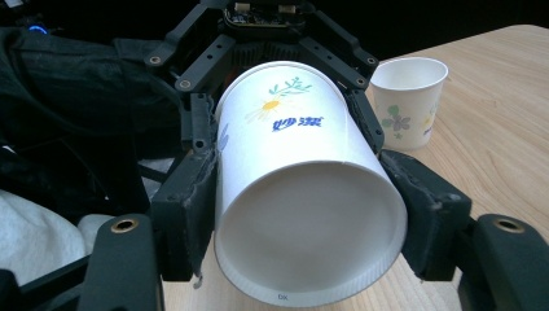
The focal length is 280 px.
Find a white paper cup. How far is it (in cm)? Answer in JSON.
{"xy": [311, 209], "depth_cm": 7.4}
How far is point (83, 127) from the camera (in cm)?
31.9
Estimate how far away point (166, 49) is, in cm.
15.2
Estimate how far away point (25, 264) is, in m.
0.246
